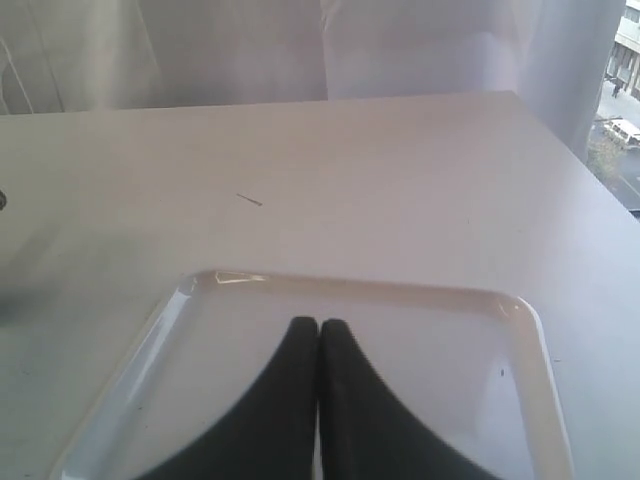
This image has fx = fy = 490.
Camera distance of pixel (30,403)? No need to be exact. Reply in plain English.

Roughly 321 mm from the viewpoint.

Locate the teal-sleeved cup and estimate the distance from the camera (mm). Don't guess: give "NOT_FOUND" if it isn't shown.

NOT_FOUND

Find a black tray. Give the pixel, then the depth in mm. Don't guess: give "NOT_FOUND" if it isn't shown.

NOT_FOUND

